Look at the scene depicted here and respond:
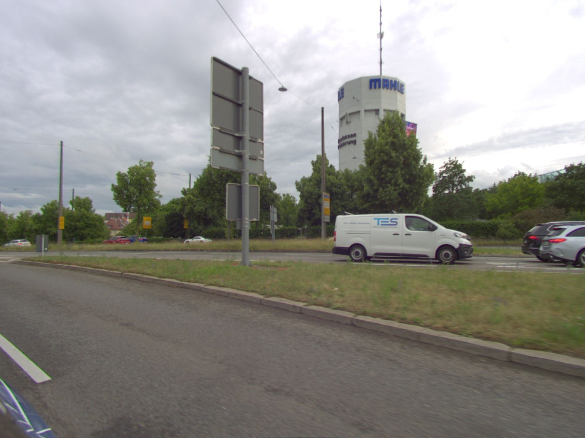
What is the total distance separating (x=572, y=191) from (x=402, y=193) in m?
42.6

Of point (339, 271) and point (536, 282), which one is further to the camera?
point (339, 271)

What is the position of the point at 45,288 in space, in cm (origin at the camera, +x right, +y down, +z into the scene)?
(-590, 162, 892)

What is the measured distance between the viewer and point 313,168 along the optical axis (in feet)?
176

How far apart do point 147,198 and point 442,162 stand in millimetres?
38626

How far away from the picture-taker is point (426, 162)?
26.3 metres

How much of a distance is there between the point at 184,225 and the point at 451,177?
135ft

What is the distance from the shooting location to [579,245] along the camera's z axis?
1140 centimetres

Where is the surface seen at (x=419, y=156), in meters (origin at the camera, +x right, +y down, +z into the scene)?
(9.39, -4.48, 26.60)

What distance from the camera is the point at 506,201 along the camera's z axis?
64625 mm

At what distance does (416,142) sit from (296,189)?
1156 inches

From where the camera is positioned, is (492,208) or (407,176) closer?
(407,176)

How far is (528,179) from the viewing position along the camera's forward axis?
6822 cm

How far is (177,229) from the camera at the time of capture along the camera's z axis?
60.9 metres

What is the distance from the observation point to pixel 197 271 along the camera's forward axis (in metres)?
9.54

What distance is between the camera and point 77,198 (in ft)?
237

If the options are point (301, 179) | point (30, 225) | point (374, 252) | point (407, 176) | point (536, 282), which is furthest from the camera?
point (30, 225)

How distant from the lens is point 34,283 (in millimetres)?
9955

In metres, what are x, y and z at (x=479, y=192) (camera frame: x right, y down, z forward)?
(25.07, -3.40, 48.08)

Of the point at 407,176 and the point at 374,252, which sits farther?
the point at 407,176

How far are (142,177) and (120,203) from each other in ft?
10.3

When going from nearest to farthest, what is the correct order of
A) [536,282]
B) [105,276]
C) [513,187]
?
[536,282]
[105,276]
[513,187]

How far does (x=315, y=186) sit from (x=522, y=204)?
4073 cm
